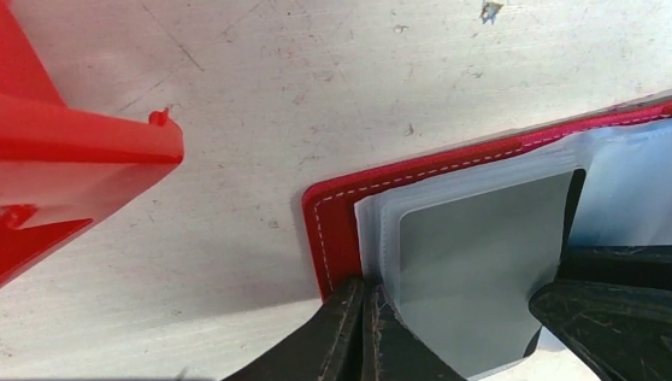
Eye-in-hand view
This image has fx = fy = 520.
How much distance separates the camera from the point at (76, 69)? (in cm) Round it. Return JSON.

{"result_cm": 10}

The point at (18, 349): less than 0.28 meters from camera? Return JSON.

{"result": true}

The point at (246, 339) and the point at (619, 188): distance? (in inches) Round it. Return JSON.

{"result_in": 5}

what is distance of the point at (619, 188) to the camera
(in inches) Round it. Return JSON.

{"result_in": 6}

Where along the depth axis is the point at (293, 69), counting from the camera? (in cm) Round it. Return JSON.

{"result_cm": 11}

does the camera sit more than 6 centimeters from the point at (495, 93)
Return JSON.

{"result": true}

